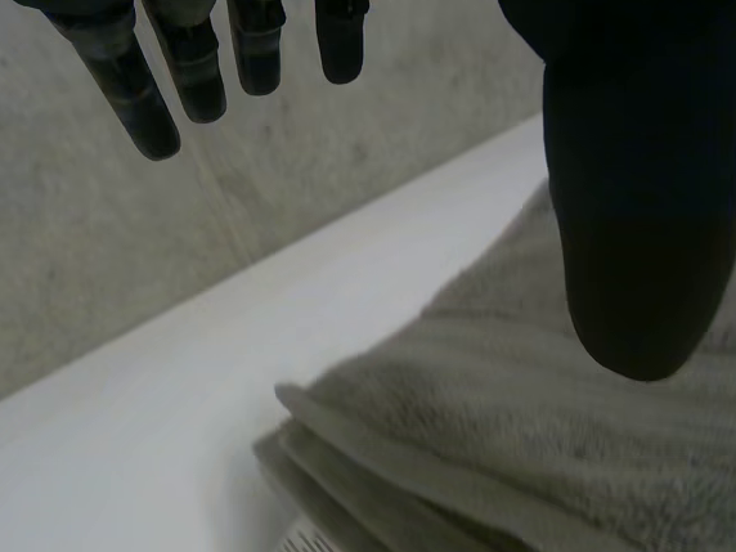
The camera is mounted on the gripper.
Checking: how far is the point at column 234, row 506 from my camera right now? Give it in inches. The distance between the lens and the point at column 234, row 506 is 13.0in.
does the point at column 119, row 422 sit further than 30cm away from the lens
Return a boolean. True
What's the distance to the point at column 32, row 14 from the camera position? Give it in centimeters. From the lens, the point at column 32, row 14 is about 52.2cm away.
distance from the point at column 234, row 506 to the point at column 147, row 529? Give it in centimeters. The 3D distance between the point at column 234, row 506 and the point at column 147, row 529 comes to 6.3cm.
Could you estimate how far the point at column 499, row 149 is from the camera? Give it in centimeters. The point at column 499, row 149 has a depth from the camera of 76.4cm.
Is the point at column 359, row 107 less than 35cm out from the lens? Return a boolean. False
